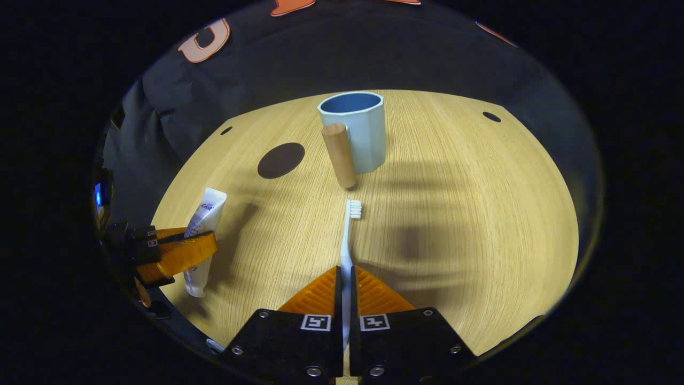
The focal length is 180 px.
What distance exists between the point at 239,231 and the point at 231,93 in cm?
64.8

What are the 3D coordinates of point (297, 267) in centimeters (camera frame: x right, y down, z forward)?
(-5.1, 8.7, 16.9)

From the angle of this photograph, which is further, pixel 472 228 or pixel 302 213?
pixel 302 213

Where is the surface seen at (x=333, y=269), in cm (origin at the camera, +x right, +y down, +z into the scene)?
(-0.9, 7.2, 14.0)

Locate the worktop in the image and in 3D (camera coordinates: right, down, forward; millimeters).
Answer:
(454,214), at (127, 22, 167)

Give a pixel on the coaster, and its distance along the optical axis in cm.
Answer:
(281,160), 28.9 cm

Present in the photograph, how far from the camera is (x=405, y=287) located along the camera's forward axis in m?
0.135

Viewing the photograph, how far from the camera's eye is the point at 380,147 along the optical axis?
201 millimetres

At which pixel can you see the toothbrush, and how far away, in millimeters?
(346, 251), 159 millimeters

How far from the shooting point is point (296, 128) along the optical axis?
354 mm

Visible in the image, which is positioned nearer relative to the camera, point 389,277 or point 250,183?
point 389,277

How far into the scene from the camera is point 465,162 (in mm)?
207

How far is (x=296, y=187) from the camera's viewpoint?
0.240 meters

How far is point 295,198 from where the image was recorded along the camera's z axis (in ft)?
0.750

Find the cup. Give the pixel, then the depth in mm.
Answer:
(355,131), 171 mm

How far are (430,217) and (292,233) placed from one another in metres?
0.161

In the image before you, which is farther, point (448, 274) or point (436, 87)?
point (436, 87)

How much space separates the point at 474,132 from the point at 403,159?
19.4 centimetres

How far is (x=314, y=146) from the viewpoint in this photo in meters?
0.292

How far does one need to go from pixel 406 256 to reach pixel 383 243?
0.030m

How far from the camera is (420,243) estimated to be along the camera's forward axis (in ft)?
0.521
